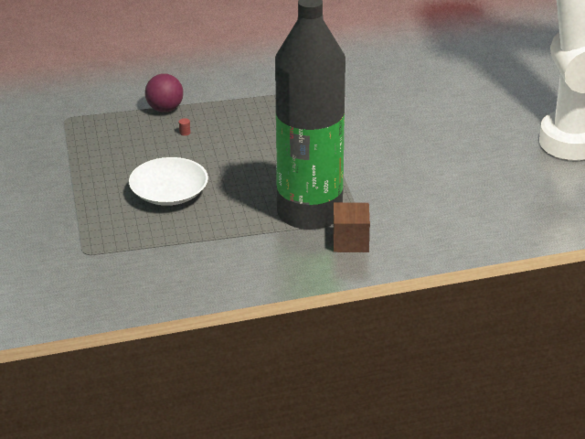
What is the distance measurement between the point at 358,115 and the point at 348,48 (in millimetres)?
200

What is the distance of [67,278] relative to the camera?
183.1 cm

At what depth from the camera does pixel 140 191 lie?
1.966 m

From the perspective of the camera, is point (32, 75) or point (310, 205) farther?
point (32, 75)

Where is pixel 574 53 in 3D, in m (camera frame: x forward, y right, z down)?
(1.949, 0.379, -0.223)

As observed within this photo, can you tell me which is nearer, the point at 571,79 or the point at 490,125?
the point at 571,79

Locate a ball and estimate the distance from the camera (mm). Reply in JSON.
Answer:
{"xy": [164, 92], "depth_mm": 2110}

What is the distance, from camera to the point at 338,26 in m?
2.361

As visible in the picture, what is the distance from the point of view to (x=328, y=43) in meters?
1.777

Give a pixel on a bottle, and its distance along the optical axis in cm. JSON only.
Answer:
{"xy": [309, 121], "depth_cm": 181.2}

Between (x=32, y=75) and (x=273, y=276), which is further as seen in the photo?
(x=32, y=75)

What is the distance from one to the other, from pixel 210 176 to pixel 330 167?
21.9cm

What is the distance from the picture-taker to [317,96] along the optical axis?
179.1 centimetres

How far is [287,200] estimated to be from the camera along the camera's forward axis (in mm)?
1897

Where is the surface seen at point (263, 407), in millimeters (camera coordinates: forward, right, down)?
(1640, -33, 212)

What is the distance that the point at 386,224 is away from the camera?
1.920 metres

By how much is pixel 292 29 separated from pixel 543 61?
0.623 meters

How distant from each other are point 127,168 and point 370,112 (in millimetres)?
376

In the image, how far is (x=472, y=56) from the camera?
2.281 meters
